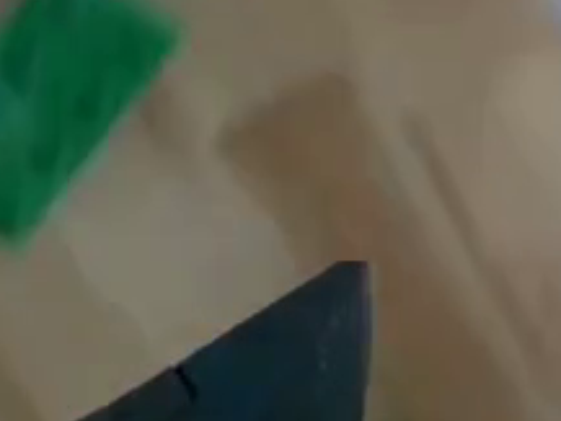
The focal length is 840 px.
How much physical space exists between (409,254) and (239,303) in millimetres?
49

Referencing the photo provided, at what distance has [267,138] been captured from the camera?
22.9 centimetres

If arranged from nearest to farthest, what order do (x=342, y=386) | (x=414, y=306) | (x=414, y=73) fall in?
(x=342, y=386), (x=414, y=73), (x=414, y=306)

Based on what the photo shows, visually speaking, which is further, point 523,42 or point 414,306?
point 414,306

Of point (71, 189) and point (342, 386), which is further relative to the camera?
point (71, 189)

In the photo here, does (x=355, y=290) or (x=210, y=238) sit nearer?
(x=355, y=290)

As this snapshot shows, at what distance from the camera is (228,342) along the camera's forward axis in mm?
85

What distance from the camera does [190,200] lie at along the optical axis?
0.765 feet

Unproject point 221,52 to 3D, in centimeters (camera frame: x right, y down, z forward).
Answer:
(-1.4, -4.0, 22.2)

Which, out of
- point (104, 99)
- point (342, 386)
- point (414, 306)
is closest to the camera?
point (342, 386)

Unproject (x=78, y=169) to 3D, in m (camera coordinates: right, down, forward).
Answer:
(-0.049, -0.011, 0.229)

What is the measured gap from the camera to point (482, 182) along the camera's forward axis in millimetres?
237

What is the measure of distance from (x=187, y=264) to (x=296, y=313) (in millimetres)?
152

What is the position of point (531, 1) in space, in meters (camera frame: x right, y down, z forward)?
(0.068, -0.058, 0.220)

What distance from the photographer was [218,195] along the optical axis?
0.234 metres

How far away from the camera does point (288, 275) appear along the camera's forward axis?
9.52 inches

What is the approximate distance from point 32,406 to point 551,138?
0.160m

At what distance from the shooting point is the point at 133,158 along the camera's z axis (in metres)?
0.229

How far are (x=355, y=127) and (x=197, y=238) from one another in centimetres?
5.1

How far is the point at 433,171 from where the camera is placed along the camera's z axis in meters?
0.235

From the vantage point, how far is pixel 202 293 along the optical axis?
24.2cm

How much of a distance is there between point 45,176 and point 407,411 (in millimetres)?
125

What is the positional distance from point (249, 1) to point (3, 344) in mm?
110
